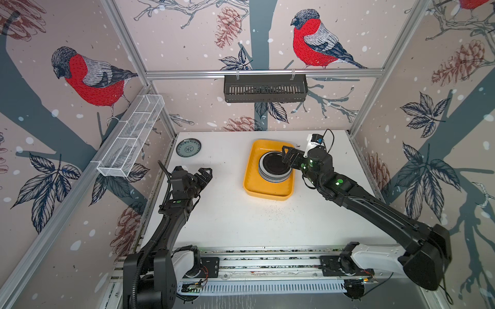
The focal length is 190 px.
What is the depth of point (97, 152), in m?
0.67
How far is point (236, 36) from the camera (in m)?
0.85
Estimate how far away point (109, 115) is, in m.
0.75
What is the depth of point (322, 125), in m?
1.23
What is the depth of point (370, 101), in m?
1.06
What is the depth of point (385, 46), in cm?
86.4
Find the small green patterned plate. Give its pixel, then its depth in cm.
(189, 147), 115.0 cm
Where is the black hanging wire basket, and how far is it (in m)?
(238, 88), 0.953 m
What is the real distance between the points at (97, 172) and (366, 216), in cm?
83.9
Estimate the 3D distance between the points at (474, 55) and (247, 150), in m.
0.94
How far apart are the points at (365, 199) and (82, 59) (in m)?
0.98
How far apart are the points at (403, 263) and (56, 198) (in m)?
0.95
